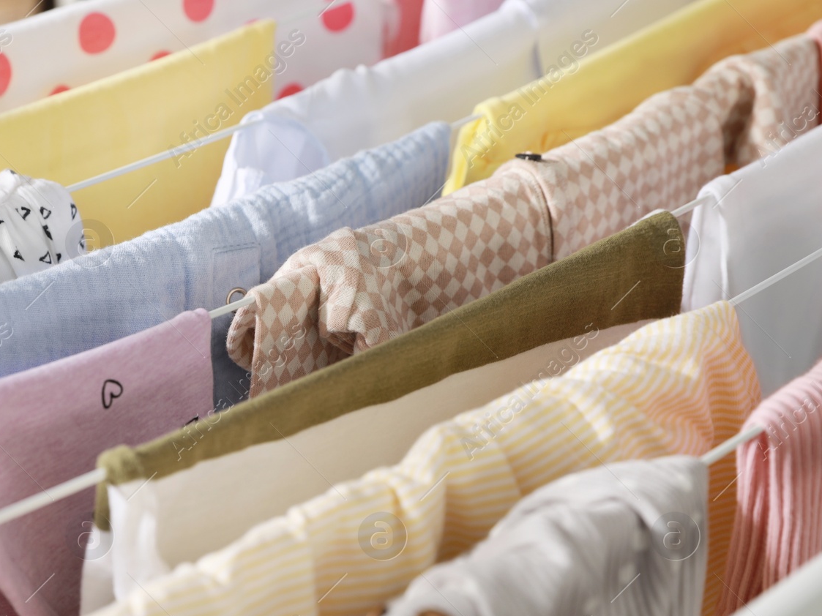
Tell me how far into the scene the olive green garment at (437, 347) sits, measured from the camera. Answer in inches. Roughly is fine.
Maybe 20 inches.

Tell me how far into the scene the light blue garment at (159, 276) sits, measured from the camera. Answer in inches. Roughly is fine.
Maybe 22 inches.

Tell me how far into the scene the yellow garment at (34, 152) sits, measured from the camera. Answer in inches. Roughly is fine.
Maybe 26 inches.

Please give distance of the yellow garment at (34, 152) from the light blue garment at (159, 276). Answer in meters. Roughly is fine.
About 0.15 meters.

